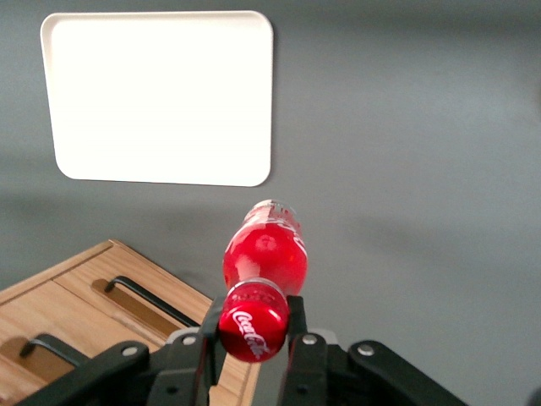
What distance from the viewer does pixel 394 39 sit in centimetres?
46.8

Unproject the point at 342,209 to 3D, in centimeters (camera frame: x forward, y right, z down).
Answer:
(53.0, 11.1, 0.9)

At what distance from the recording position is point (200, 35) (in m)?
0.490

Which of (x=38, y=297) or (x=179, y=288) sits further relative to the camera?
(x=179, y=288)

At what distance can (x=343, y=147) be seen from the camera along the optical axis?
50.8cm

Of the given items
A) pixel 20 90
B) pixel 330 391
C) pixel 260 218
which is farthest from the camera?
pixel 20 90

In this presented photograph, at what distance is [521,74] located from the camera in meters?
0.463

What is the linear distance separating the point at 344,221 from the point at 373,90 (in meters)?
0.207

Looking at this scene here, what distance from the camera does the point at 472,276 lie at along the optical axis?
0.535 m

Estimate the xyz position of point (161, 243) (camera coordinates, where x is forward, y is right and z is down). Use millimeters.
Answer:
(571, -199, 70)

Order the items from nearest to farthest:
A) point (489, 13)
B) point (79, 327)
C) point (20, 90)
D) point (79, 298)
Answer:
1. point (79, 327)
2. point (79, 298)
3. point (489, 13)
4. point (20, 90)

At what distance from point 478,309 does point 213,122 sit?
0.540 meters

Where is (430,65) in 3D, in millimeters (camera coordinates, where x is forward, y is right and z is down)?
(472, 228, -202)

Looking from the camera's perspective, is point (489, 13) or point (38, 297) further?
point (489, 13)

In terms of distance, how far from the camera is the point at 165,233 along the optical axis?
1.858 ft

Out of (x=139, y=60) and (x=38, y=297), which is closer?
(x=38, y=297)

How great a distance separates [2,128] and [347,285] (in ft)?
2.118

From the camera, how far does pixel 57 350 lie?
0.323 meters

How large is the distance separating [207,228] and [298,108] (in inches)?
9.80

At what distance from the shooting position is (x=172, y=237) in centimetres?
56.7

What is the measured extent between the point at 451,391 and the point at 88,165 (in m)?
0.758

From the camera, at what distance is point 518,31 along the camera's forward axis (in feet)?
1.484

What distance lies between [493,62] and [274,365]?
61.4 centimetres
